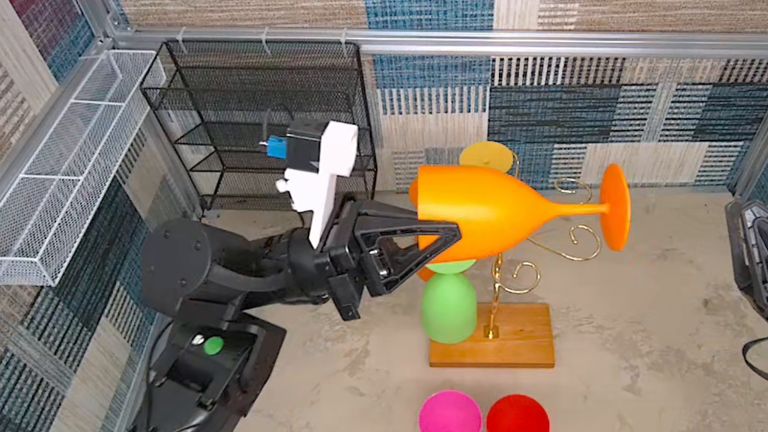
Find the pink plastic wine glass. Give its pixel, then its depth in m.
(450, 421), 0.816 m
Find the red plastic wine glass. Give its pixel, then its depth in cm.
(518, 425), 78.0 cm
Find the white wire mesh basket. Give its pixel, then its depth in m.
(30, 239), 0.713 m
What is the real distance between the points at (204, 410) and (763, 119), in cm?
113.5
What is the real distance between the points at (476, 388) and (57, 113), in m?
0.753
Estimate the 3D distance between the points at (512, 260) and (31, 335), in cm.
78.7
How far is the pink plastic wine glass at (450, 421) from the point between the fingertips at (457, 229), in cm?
45.1
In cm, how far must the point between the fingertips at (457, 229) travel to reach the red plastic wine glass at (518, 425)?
42.7
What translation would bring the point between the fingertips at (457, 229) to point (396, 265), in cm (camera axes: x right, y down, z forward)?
-5.0, 2.9, 1.6
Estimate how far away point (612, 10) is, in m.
0.959
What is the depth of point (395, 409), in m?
0.931
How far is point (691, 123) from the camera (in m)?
1.153
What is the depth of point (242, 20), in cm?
95.5
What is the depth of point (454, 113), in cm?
112.8
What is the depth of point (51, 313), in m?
0.813
